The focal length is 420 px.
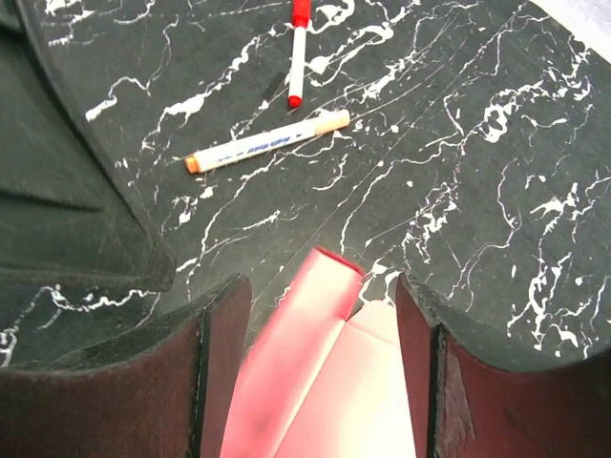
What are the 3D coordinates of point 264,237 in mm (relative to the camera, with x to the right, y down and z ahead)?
(-26, 5, 273)

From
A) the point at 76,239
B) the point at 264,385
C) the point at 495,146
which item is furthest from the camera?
the point at 495,146

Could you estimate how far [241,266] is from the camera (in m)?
0.264

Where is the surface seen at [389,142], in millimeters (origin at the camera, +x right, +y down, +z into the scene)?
(66, -67, 319)

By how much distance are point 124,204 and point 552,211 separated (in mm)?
324

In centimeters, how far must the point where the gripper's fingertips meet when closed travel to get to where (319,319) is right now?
3.3

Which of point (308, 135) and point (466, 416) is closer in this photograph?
point (466, 416)

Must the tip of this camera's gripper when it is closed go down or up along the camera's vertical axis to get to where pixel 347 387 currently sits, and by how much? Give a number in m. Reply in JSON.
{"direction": "down", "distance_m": 0.077}

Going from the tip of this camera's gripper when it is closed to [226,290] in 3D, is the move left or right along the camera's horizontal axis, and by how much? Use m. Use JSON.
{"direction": "left", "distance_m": 0.028}

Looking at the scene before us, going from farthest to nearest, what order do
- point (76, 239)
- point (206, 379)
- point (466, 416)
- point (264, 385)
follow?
point (264, 385) > point (76, 239) > point (206, 379) > point (466, 416)

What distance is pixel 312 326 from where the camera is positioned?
17.4 cm

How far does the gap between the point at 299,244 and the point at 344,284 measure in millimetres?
97

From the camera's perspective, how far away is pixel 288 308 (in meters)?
0.179

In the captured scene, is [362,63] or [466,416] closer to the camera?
[466,416]

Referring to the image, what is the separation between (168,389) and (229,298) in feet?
0.139

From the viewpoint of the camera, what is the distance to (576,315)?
294mm

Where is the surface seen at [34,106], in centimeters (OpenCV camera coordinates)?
(-7.1, -3.2, 11.5)

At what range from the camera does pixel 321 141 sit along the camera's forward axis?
308 mm

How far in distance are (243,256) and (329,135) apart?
114 millimetres

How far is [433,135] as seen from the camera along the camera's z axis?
1.081 feet

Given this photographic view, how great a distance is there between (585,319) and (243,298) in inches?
11.18

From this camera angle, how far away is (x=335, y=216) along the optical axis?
288 millimetres

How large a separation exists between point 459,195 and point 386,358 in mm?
140

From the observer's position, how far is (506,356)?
2.66 inches

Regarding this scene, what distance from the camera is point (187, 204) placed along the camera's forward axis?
27.2 cm

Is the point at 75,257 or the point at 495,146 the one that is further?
the point at 495,146

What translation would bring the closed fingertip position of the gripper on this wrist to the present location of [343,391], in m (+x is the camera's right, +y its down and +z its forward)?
(0.017, 0.079, 0.098)
